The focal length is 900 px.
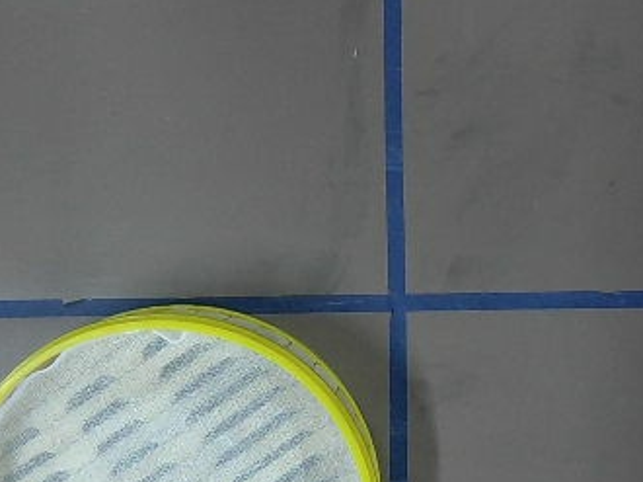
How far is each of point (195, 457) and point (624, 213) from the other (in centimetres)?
27.4

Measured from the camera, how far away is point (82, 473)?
0.495m

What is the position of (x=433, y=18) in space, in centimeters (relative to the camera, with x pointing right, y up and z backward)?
(6.4, 12.7, -51.4)

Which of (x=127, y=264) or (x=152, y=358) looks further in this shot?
(x=127, y=264)

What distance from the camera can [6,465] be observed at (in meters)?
0.486

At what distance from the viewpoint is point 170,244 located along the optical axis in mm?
523

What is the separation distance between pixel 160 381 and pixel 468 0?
0.896 ft

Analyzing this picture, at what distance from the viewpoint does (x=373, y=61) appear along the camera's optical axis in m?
0.516

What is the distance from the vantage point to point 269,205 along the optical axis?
0.519 meters

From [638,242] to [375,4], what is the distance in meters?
0.203

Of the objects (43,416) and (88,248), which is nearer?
(43,416)

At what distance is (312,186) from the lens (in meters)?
0.517

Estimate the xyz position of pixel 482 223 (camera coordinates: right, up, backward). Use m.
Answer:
(0.092, 0.010, -0.509)

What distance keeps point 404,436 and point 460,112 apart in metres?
0.188

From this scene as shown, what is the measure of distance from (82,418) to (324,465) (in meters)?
0.131

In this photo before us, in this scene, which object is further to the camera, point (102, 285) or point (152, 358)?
point (102, 285)

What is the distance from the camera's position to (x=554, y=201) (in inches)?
19.91

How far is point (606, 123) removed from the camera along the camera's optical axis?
0.504 metres

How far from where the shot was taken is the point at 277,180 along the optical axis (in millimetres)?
519

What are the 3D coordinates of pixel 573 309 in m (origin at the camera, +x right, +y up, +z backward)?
(0.144, -0.039, -0.504)
